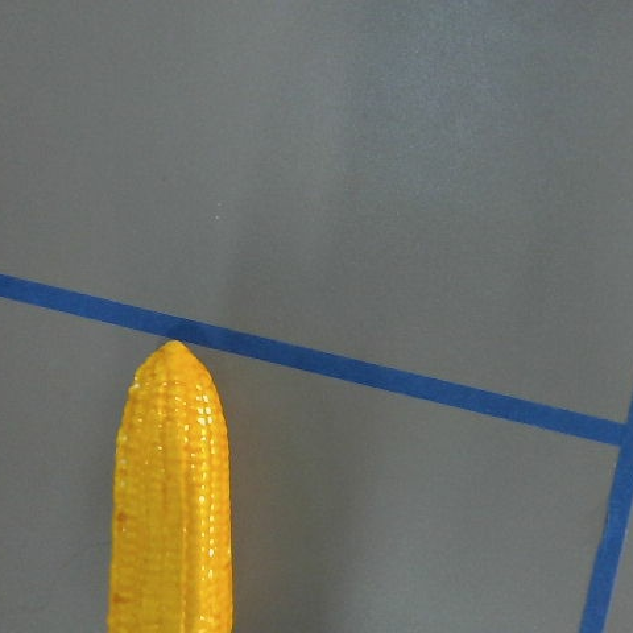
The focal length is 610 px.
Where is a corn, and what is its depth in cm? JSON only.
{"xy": [173, 557], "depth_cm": 22.7}
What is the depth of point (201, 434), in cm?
23.5
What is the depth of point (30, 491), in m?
0.269
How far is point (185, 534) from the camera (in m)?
0.228
